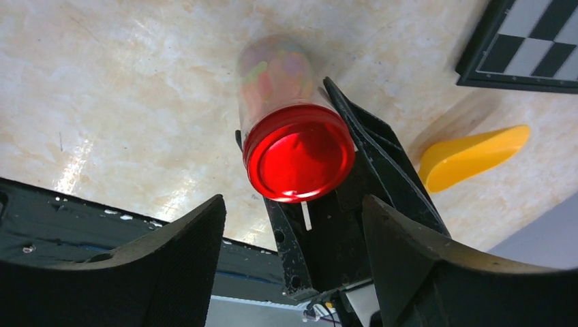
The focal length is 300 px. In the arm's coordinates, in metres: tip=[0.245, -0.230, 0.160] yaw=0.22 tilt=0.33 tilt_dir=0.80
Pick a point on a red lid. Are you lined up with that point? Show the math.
Red lid: pixel (298, 149)
Spot straight below the gripper: (247, 83)
Offset right in the image ≈ 0.009 m
Offset up in the image ≈ 0.014 m (measured parallel to the ground, though from here the point appears below the landing spot)
Image right, in the arm's axes = (cos(yaw), sin(yaw)) = (cos(0.22), sin(0.22)) = (0.976, 0.218)
Image up, in the arm's axes = (-sin(yaw), cos(yaw)) = (-0.218, 0.976)
Move = offset right × image right + offset up × image up = 0.009 × (0.976, 0.218) + 0.014 × (-0.218, 0.976) = (0.006, 0.016) m
Target = tip + move = (0.245, -0.230) + (0.006, 0.016) = (0.251, -0.214) m
Length of the move = √(0.006² + 0.016²) = 0.017 m
Lined up (within 0.02 m)? 0.017 < 0.02, so yes
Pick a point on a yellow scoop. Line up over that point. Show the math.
Yellow scoop: pixel (458, 158)
Spot straight below the gripper: (247, 83)
Offset right in the image ≈ 0.231 m
Offset up in the image ≈ -0.104 m
Image right, in the arm's axes = (cos(yaw), sin(yaw)) = (cos(0.22), sin(0.22)) = (0.976, 0.218)
Image up, in the arm's axes = (-sin(yaw), cos(yaw)) = (-0.218, 0.976)
Move = offset right × image right + offset up × image up = 0.231 × (0.976, 0.218) + (-0.104) × (-0.218, 0.976) = (0.248, -0.051) m
Target = tip + move = (0.245, -0.230) + (0.248, -0.051) = (0.493, -0.281) m
Length of the move = √(0.248² + (-0.051)²) = 0.253 m
Lined up before moving (within 0.02 m)? 0.253 ≥ 0.02, so no
